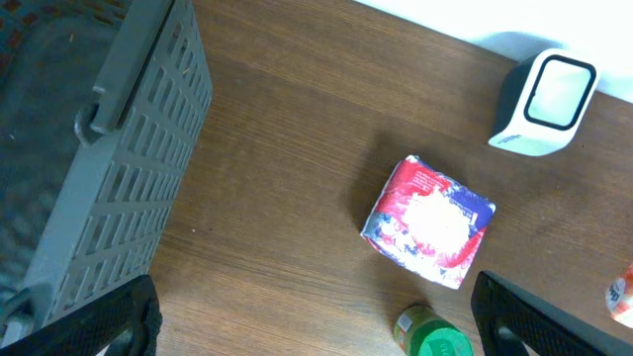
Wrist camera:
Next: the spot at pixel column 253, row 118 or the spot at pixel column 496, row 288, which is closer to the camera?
The spot at pixel column 496, row 288.
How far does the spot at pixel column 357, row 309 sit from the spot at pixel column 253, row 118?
29.8 cm.
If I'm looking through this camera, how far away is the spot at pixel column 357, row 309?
43.5 cm.
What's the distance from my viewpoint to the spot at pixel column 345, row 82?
46.6 cm.
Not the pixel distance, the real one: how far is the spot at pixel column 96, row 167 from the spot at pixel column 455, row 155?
43.9 cm.
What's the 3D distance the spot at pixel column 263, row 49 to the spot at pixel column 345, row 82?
12.7 cm.
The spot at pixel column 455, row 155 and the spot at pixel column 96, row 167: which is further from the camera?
The spot at pixel column 455, row 155.
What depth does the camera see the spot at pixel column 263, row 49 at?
45.9 cm.
